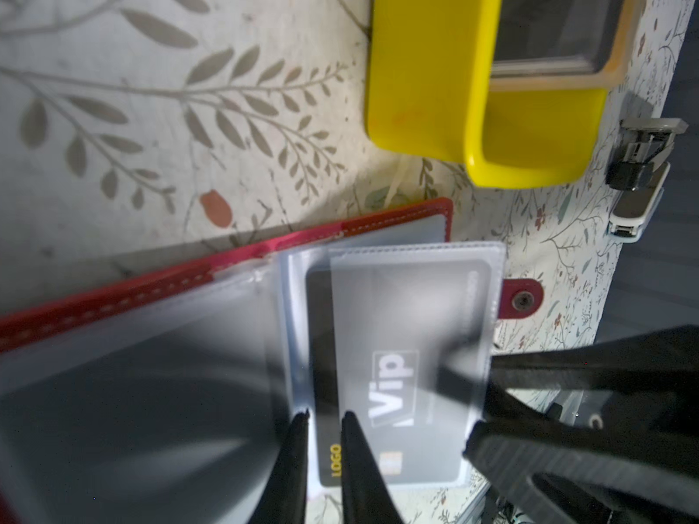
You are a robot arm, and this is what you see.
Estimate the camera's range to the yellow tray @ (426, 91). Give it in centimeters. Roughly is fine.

7 centimeters.

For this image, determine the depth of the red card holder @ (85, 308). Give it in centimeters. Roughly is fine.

5 centimeters.

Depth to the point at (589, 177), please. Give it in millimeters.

282 millimeters.

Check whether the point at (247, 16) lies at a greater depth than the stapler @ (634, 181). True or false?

False.

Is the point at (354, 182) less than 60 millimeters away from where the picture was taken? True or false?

False.

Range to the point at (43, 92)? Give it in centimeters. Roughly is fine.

5 centimeters.

